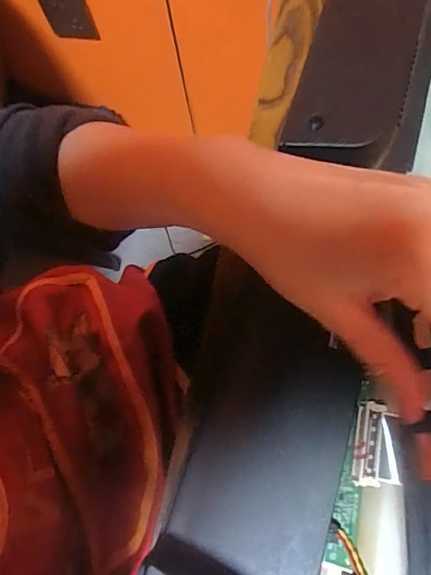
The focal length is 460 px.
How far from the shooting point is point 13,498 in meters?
0.29

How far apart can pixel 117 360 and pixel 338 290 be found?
252mm

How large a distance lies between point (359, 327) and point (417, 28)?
21.5 centimetres

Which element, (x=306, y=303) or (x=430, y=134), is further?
(x=430, y=134)

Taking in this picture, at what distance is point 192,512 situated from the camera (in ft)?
0.72

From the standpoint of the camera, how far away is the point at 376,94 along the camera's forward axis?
0.874 feet

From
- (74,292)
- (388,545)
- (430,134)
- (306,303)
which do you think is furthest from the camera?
(74,292)

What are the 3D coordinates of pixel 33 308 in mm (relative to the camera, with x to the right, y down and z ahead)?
(-171, 18, 433)

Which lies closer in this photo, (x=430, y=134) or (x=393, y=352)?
(x=393, y=352)

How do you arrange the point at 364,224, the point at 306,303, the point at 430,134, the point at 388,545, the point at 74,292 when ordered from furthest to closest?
the point at 74,292
the point at 430,134
the point at 388,545
the point at 306,303
the point at 364,224

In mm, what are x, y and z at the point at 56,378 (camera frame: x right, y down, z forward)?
(-133, 74, 387)

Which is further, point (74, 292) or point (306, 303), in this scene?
point (74, 292)

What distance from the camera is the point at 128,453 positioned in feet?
1.31

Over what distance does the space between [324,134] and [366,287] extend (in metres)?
0.12

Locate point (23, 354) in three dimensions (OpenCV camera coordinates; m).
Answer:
(-0.177, 0.059, 0.425)

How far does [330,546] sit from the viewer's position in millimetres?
215

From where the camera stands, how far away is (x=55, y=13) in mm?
785

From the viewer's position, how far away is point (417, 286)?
0.15 m

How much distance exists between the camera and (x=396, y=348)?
0.572ft

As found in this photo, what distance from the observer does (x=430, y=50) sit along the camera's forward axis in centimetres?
28.3

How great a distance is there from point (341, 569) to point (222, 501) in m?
0.06

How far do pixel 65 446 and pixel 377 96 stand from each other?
1.085ft
